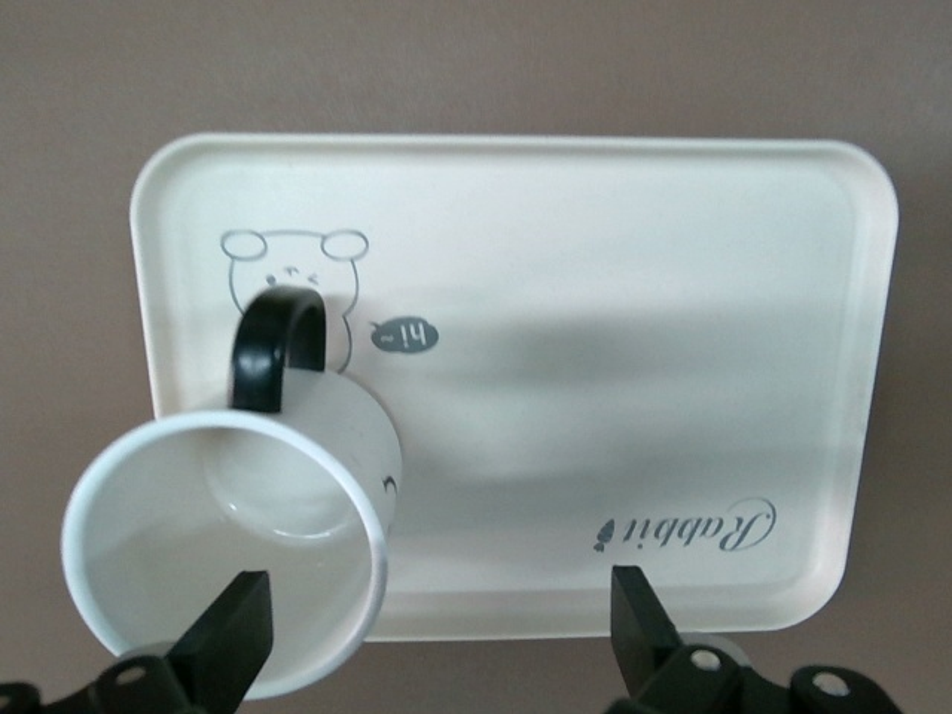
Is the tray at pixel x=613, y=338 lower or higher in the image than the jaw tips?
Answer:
higher
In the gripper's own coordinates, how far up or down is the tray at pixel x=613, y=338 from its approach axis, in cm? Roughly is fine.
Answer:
up by 7 centimeters
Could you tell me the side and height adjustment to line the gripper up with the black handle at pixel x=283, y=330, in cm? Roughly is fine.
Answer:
left by 5 centimeters, up by 7 centimeters
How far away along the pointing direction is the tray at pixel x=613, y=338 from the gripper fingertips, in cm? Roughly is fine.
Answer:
9 centimeters
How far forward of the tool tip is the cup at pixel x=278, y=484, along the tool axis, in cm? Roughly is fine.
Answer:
9 centimeters
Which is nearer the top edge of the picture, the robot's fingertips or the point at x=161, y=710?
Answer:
the robot's fingertips
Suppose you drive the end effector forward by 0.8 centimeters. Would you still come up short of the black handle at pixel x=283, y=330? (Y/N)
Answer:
Y
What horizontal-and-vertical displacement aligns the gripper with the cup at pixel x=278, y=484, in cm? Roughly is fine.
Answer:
left by 8 centimeters, up by 0 centimeters
